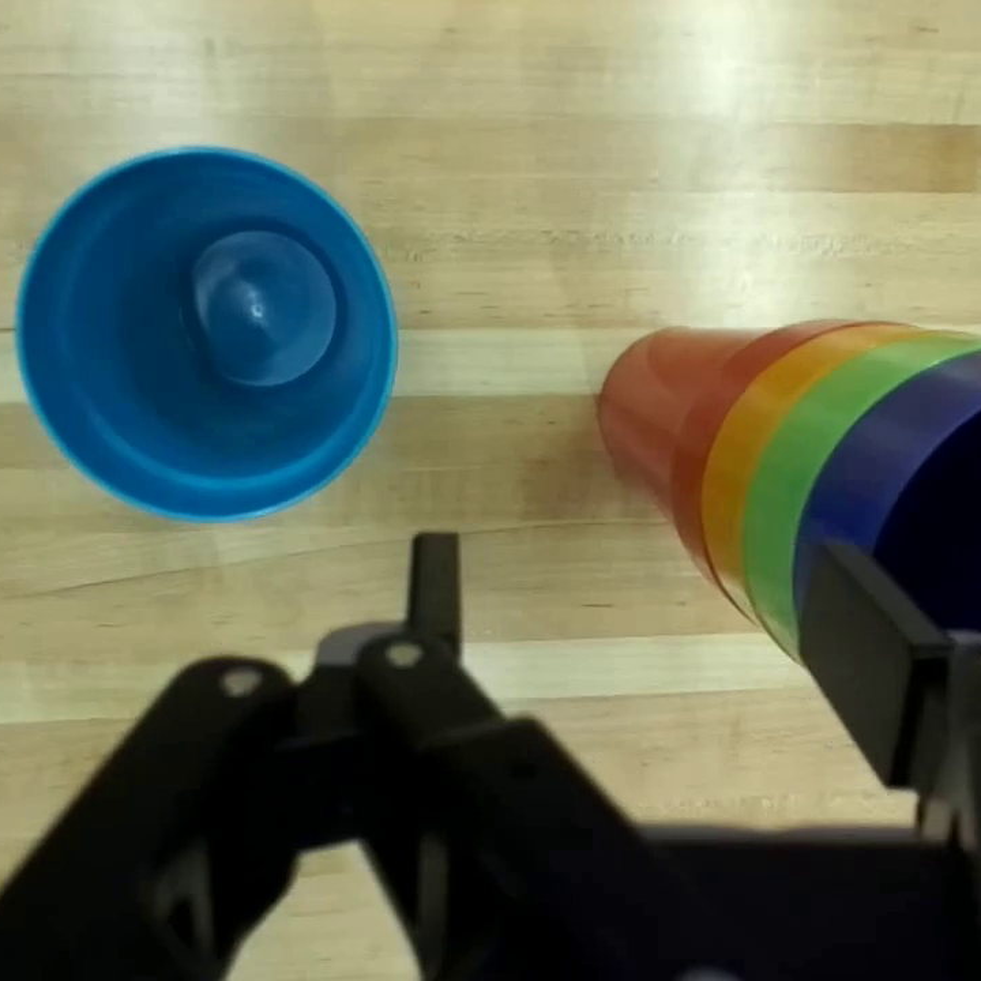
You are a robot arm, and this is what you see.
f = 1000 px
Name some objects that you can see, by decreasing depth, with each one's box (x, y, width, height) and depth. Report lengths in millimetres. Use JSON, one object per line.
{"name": "dark blue cup", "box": [16, 147, 380, 373], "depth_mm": 376}
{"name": "red cup", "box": [597, 328, 162, 191], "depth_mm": 326}
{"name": "red cup", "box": [666, 320, 199, 275], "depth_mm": 264}
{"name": "orange cup", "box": [700, 323, 217, 297], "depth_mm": 237}

